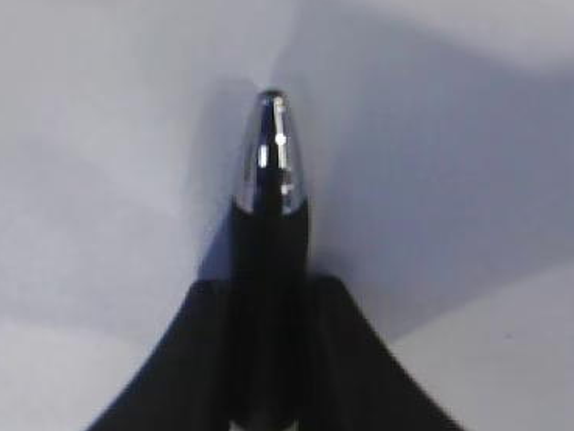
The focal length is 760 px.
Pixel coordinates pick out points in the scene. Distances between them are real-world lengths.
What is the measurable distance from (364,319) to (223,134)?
3.1 cm

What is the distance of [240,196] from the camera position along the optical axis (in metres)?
0.107

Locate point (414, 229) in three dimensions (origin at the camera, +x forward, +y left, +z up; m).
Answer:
(0.112, -0.018, -0.002)

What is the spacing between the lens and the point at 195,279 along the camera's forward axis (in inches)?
4.68

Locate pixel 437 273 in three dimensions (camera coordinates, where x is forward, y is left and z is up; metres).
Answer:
(0.115, -0.022, -0.008)

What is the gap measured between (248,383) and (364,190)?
0.032m

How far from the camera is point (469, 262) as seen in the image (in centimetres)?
11.4

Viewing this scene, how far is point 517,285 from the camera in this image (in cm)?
11.5

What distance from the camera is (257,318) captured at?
11.1 centimetres

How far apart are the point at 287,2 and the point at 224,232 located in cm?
3.6

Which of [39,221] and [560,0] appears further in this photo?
[39,221]

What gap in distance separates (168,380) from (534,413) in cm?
6.7

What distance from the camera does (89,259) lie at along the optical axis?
0.118m

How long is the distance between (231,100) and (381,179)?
0.024 metres

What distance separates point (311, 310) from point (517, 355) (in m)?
0.037

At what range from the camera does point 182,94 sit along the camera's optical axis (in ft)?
0.338

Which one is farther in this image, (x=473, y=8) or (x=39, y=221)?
(x=39, y=221)

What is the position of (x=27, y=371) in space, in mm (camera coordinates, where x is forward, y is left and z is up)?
(131, 43, -26)

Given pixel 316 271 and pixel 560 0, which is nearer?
pixel 560 0

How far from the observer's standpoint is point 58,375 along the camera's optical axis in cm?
13.1

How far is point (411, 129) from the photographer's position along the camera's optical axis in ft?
0.340
